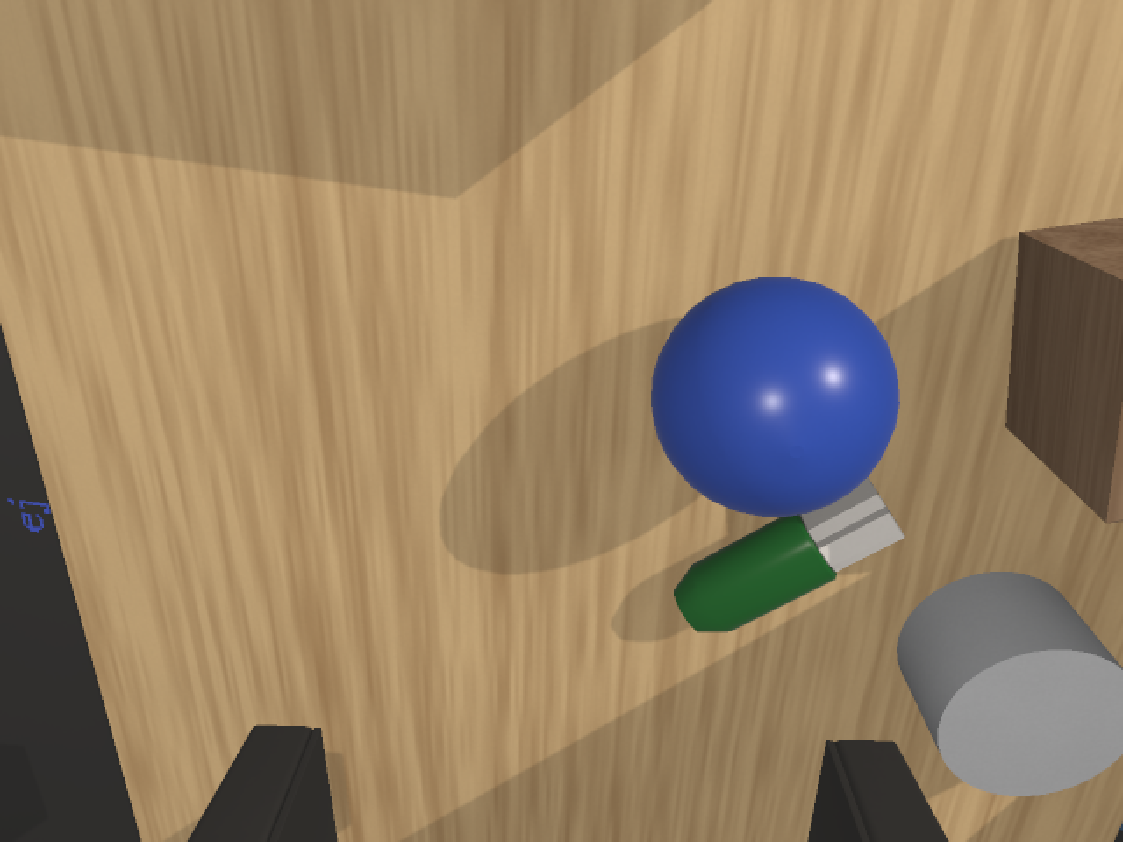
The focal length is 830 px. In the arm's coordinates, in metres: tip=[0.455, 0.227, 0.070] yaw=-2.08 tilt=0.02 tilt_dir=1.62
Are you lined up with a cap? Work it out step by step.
Cap: at (1013, 685)
Where the gripper would land: (581, 517)
Error right in the picture ≈ 0.082 m
Error up in the picture ≈ -0.018 m
Picture right, in the arm's axes = (cos(yaw), sin(yaw)) = (cos(-2.08), sin(-2.08)) = (-0.487, -0.873)
Picture up, in the arm's axes = (-sin(yaw), cos(yaw)) = (0.873, -0.487)
Move = error right * picture right + error up * picture up = 0.082 * (-0.487, -0.873) + (-0.018) * (0.873, -0.487) = (-0.056, -0.063) m
New position = tip + move = (0.455, 0.227) + (-0.056, -0.063) = (0.399, 0.164) m
Distance to move = sqrt((-0.056)^2 + (-0.063)^2) = 0.084 m
Lined up (within 0.02 m)? 0.084 >= 0.02, so no
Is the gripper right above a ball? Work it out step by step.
Ball: at (774, 397)
Where the gripper would land: (581, 517)
Error right in the picture ≈ 0.028 m
Error up in the picture ≈ 0.044 m
Picture right, in the arm's axes = (cos(yaw), sin(yaw)) = (cos(-2.08), sin(-2.08)) = (-0.487, -0.873)
Picture up, in the arm's axes = (-sin(yaw), cos(yaw)) = (0.873, -0.487)
Move = error right * picture right + error up * picture up = 0.028 * (-0.487, -0.873) + 0.044 * (0.873, -0.487) = (0.025, -0.046) m
New position = tip + move = (0.455, 0.227) + (0.025, -0.046) = (0.480, 0.181) m
Distance to move = sqrt(0.025^2 + (-0.046)^2) = 0.052 m
Lined up (within 0.02 m)? 0.052 >= 0.02, so no
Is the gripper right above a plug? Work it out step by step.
Plug: at (783, 562)
Where the gripper would land: (581, 517)
Error right in the picture ≈ 0.039 m
Error up in the picture ≈ -0.001 m
Picture right, in the arm's axes = (cos(yaw), sin(yaw)) = (cos(-2.08), sin(-2.08)) = (-0.487, -0.873)
Picture up, in the arm's axes = (-sin(yaw), cos(yaw)) = (0.873, -0.487)
Move = error right * picture right + error up * picture up = 0.039 * (-0.487, -0.873) + (-0.001) * (0.873, -0.487) = (-0.020, -0.034) m
New position = tip + move = (0.455, 0.227) + (-0.020, -0.034) = (0.435, 0.193) m
Distance to move = sqrt((-0.020)^2 + (-0.034)^2) = 0.039 m
Lined up (within 0.02 m)? 0.039 >= 0.02, so no
